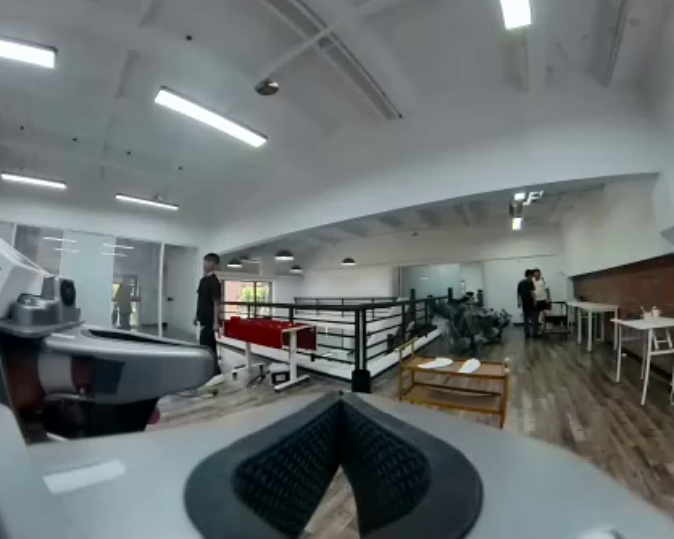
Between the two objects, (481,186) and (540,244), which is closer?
(481,186)

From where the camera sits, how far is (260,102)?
2813 millimetres

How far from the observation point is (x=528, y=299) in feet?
15.310

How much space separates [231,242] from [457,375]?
5004 mm

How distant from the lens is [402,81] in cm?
229.7

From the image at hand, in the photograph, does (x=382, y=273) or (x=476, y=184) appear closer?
(x=476, y=184)

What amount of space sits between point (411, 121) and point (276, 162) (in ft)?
8.570

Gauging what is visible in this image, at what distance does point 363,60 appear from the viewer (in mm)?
2034

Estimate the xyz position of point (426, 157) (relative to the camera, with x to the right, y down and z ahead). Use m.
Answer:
(1.033, -1.307, 2.587)

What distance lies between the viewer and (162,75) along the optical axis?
2077 mm

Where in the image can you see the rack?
[460,388]

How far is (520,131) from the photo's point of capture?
6.350ft

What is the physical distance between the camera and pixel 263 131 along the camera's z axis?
3439 mm

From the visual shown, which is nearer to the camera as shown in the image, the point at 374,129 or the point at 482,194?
the point at 482,194

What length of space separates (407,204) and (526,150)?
4.575 feet

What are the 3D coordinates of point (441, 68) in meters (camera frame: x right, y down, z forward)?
(1.092, -2.145, 2.038)

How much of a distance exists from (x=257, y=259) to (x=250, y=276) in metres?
0.475

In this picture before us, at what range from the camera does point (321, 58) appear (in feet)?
7.086
